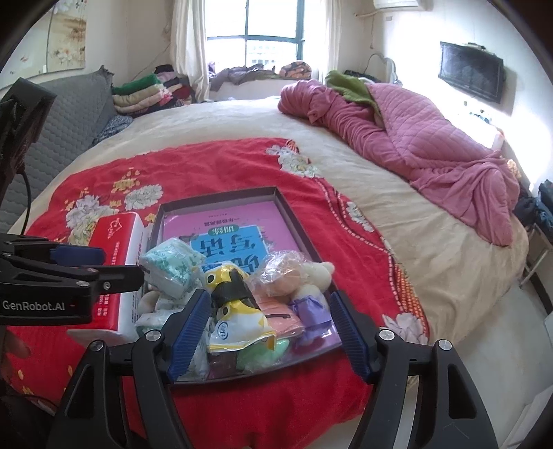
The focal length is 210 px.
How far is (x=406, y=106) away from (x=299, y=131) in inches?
19.62

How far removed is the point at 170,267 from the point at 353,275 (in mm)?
227

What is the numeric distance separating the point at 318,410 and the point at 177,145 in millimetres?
844

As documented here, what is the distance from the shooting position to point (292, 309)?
21.6cm

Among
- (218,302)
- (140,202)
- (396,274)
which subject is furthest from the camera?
(140,202)

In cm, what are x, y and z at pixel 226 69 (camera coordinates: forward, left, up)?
(212.6, 61.0, 220.5)

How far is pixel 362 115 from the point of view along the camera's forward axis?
2.409 feet

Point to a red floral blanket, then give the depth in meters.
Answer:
(214,173), 0.506 meters

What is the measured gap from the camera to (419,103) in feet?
2.121

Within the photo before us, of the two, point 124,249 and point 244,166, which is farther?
point 244,166

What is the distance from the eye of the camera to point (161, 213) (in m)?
0.346

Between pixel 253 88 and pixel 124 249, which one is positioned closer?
pixel 124 249

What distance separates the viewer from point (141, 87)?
125.3 centimetres

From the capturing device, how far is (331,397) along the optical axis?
17.2cm

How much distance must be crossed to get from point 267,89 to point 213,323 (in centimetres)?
303.9

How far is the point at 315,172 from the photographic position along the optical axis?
519 mm

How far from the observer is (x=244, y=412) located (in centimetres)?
15.6

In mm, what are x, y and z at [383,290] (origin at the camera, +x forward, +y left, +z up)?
(267, -157, -76)
